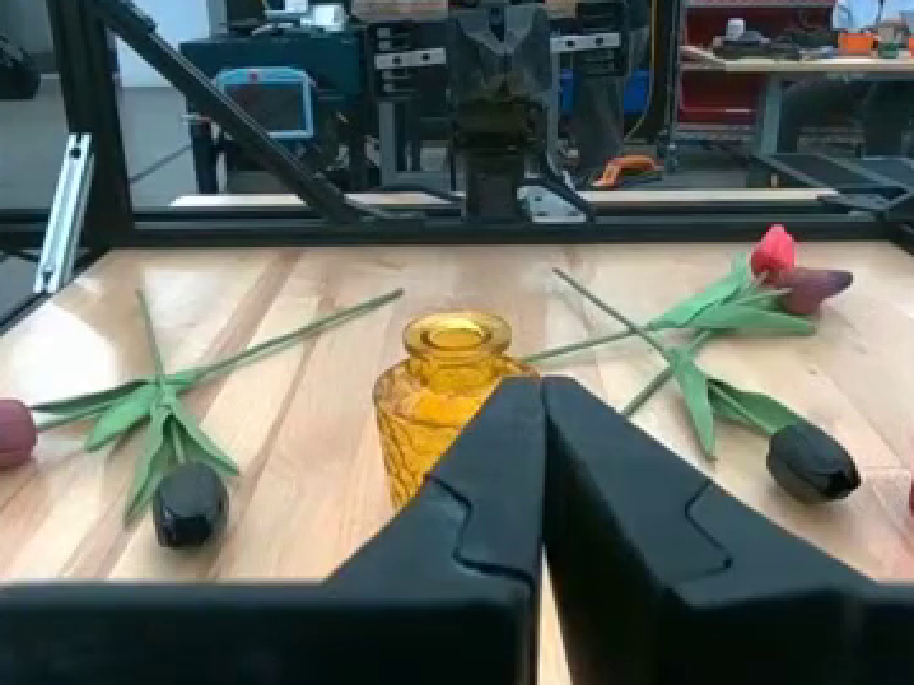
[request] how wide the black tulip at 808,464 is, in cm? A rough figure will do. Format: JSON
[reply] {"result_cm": 4}
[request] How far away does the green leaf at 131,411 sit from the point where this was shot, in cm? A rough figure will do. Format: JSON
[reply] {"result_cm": 46}
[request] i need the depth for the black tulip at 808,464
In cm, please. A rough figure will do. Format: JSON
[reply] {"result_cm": 38}
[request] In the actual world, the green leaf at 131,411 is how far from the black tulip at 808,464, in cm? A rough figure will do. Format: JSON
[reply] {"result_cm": 35}
